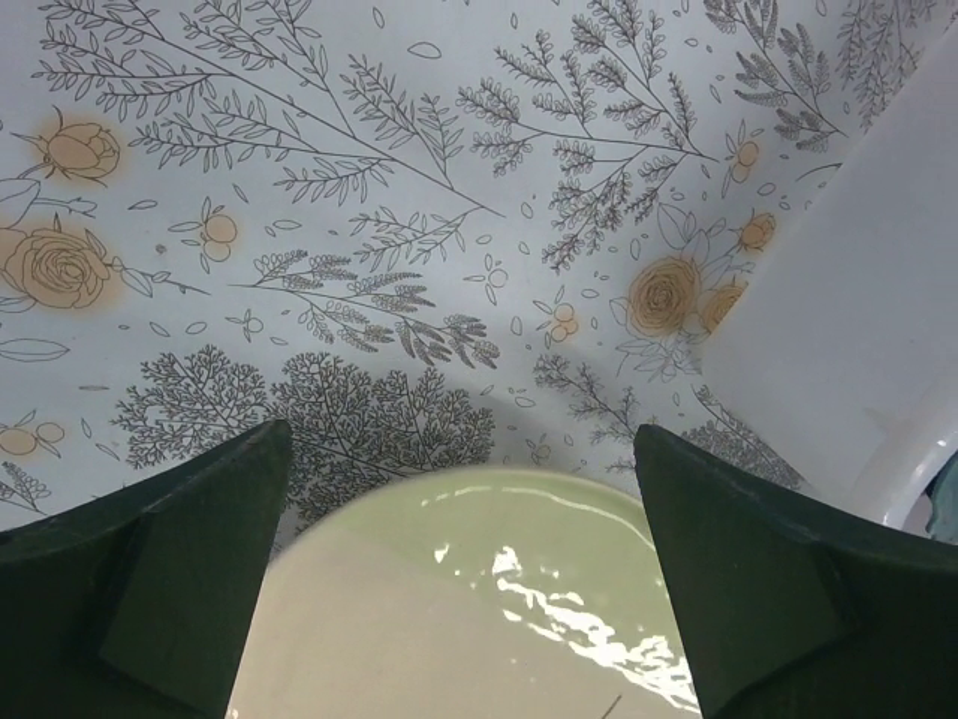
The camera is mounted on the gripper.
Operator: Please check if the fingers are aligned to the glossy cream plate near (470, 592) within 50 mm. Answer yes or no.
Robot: No
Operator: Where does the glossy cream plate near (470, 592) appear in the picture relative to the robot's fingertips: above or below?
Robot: Below
